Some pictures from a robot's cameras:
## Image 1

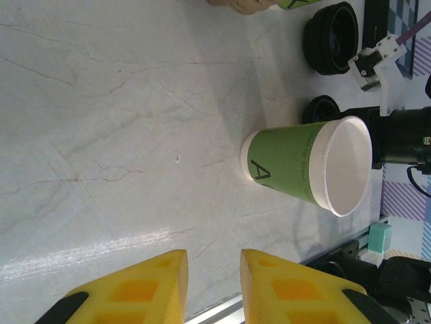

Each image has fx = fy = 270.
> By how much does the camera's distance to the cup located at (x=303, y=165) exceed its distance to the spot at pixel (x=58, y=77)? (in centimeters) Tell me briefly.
Roughly 5.6 cm farther from the camera.
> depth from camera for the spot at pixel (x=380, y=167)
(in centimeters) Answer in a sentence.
That's 29.0 cm.
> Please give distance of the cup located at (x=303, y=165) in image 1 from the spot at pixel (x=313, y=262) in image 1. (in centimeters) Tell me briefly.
roughly 27.0 cm
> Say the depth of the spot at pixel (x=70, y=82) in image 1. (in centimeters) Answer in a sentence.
It's roughly 18.3 cm from the lens.
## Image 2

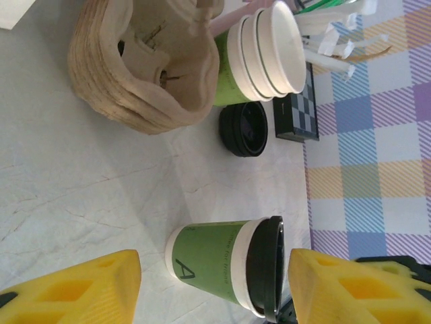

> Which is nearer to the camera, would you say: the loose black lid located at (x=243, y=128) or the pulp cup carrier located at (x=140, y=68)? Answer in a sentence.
That would be the pulp cup carrier.
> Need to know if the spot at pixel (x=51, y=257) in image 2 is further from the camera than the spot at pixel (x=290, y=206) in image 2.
no
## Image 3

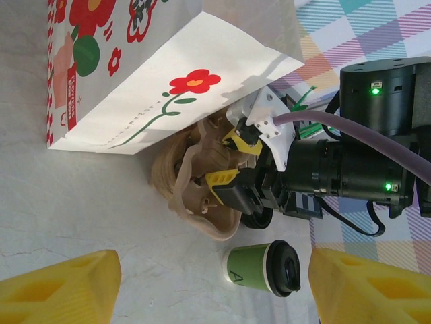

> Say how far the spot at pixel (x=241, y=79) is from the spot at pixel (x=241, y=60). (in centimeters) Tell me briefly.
Approximately 2.8 cm.
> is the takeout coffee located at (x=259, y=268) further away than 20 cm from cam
yes
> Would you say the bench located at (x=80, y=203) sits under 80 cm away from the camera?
yes
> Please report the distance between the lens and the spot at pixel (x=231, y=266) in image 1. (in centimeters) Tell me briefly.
Somewhere near 30.6 cm.
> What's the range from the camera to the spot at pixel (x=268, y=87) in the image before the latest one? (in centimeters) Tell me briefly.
Somewhere near 25.1 cm.
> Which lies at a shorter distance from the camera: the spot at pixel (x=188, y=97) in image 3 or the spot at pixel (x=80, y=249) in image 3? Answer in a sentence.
Pretty sure it's the spot at pixel (x=188, y=97) in image 3.
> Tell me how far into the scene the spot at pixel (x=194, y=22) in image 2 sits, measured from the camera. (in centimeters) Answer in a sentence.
The depth is 23.5 cm.
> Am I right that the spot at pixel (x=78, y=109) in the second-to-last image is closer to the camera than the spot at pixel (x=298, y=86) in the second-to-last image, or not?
yes
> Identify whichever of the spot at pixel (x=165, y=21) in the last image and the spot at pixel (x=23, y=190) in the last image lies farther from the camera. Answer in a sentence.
The spot at pixel (x=23, y=190) in the last image sits farther back.
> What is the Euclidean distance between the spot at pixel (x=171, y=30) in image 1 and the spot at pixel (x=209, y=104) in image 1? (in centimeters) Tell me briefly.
Estimated: 7.5 cm.
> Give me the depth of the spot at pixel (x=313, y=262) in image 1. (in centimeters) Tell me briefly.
Close to 43.2 cm.
